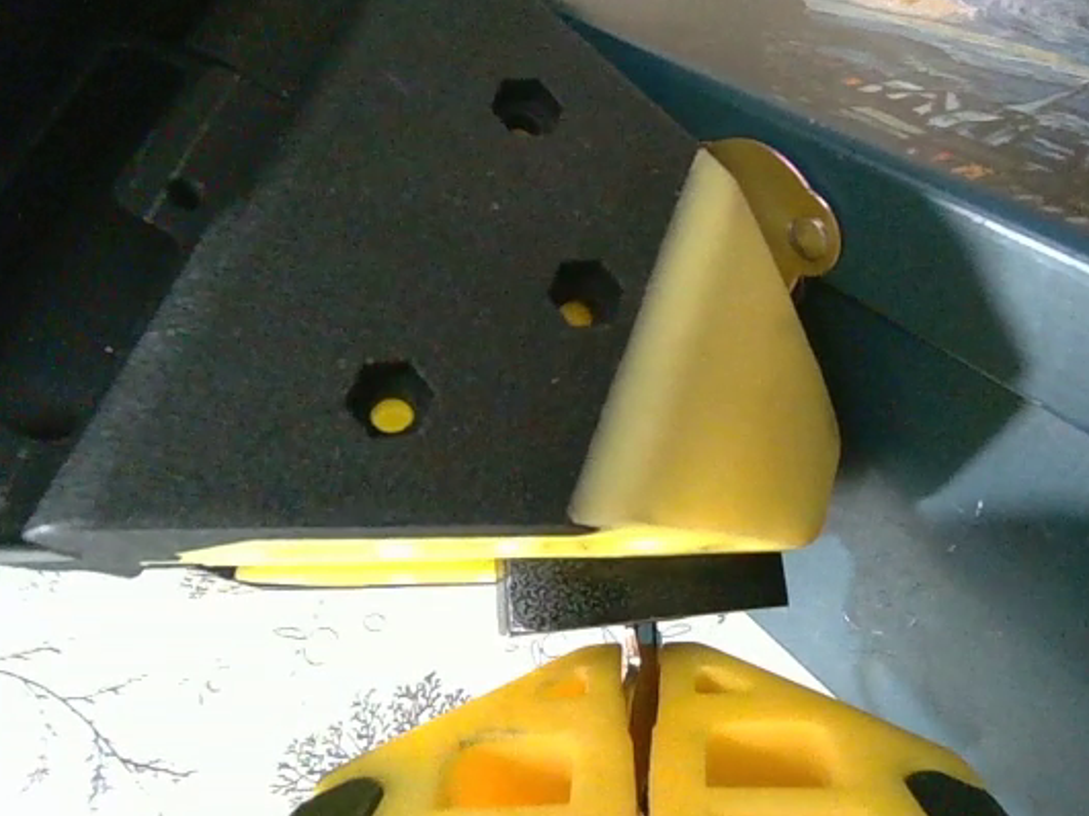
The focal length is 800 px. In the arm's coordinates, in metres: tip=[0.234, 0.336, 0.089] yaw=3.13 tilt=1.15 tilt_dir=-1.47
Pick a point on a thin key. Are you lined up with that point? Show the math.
Thin key: at (640, 638)
Going straight down, the gripper lands at: (641, 689)
Error right in the picture: about 0.002 m
Error up in the picture: about 0.003 m
Picture right, in the arm's axes = (cos(yaw), sin(yaw)) = (cos(3.13), sin(3.13)) = (-1.000, 0.012)
Picture up, in the arm's axes = (-sin(yaw), cos(yaw)) = (-0.012, -1.000)
Move = error right * picture right + error up * picture up = 0.002 * (-1.000, 0.012) + 0.003 * (-0.012, -1.000) = (-0.002, -0.003) m
Target = tip + move = (0.234, 0.336) + (-0.002, -0.003) = (0.232, 0.333) m
Length of the move = sqrt((-0.002)^2 + (-0.003)^2) = 0.004 m
Lined up (within 0.02 m)? 0.004 < 0.02, so yes
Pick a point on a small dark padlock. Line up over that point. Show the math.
Small dark padlock: at (649, 591)
Going straight down, the gripper lands at: (641, 689)
Error right in the picture: about 0.004 m
Error up in the picture: about 0.005 m
Picture right, in the arm's axes = (cos(yaw), sin(yaw)) = (cos(3.13), sin(3.13)) = (-1.000, 0.012)
Picture up, in the arm's axes = (-sin(yaw), cos(yaw)) = (-0.012, -1.000)
Move = error right * picture right + error up * picture up = 0.004 * (-1.000, 0.012) + 0.005 * (-0.012, -1.000) = (-0.004, -0.005) m
Target = tip + move = (0.234, 0.336) + (-0.004, -0.005) = (0.230, 0.331) m
Length of the move = sqrt((-0.004)^2 + (-0.005)^2) = 0.006 m
Lined up already (within 0.02 m)? 0.006 < 0.02, so yes
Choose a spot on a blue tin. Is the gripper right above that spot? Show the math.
Blue tin: at (1036, 140)
Going straight down, the gripper lands at: (641, 689)
Error right in the picture: about 0.053 m
Error up in the picture: about 0.044 m
Picture right, in the arm's axes = (cos(yaw), sin(yaw)) = (cos(3.13), sin(3.13)) = (-1.000, 0.012)
Picture up, in the arm's axes = (-sin(yaw), cos(yaw)) = (-0.012, -1.000)
Move = error right * picture right + error up * picture up = 0.053 * (-1.000, 0.012) + 0.044 * (-0.012, -1.000) = (-0.054, -0.043) m
Target = tip + move = (0.234, 0.336) + (-0.054, -0.043) = (0.180, 0.293) m
Length of the move = sqrt((-0.054)^2 + (-0.043)^2) = 0.069 m
Lined up (within 0.02 m)? 0.069 >= 0.02, so no
